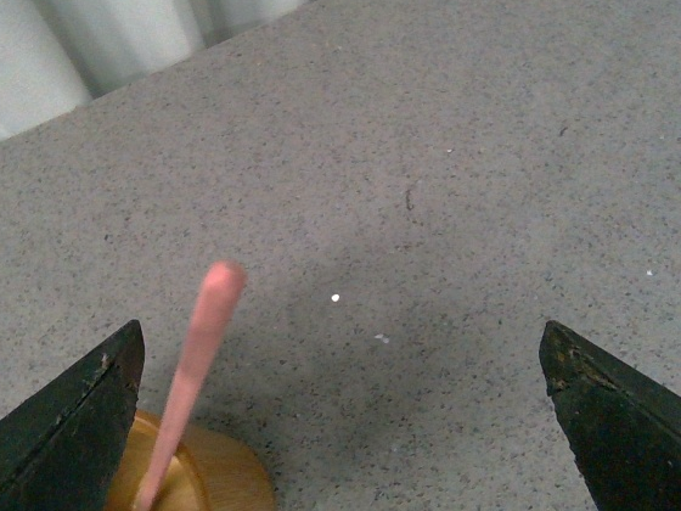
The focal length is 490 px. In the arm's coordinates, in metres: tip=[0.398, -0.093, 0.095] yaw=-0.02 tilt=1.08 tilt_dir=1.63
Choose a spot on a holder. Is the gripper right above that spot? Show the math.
Holder: at (192, 478)
Spot straight below the gripper: (358, 448)
Error right in the image ≈ -0.050 m
Error up in the image ≈ -0.023 m
Image right, in the arm's axes = (cos(yaw), sin(yaw)) = (cos(-0.02), sin(-0.02)) = (1.000, -0.020)
Image up, in the arm's axes = (-sin(yaw), cos(yaw)) = (0.020, 1.000)
Move = error right × image right + error up × image up = -0.050 × (1.000, -0.020) + (-0.023) × (0.020, 1.000) = (-0.050, -0.022) m
New position = tip + move = (0.398, -0.093) + (-0.050, -0.022) = (0.348, -0.115) m
Distance to move = √((-0.050)² + (-0.022)²) = 0.055 m
Lined up (within 0.02 m)? 0.055 ≥ 0.02, so no
